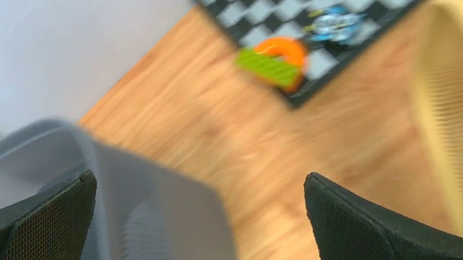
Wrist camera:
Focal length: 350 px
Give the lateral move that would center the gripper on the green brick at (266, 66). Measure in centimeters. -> right 9.2 cm
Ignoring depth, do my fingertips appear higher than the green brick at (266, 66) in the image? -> no
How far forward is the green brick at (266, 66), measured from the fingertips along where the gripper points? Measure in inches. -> 12.7 in
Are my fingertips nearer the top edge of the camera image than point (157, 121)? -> no
